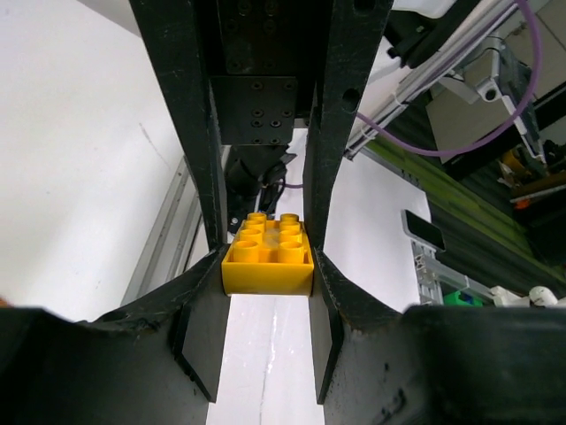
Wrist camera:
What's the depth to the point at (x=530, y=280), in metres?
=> 3.437 m
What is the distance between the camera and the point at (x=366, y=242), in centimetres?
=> 76.1 cm
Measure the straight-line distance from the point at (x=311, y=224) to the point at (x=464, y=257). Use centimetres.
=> 316.9 cm
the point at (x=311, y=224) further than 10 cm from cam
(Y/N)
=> Y
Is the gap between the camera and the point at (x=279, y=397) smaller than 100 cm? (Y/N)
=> Y
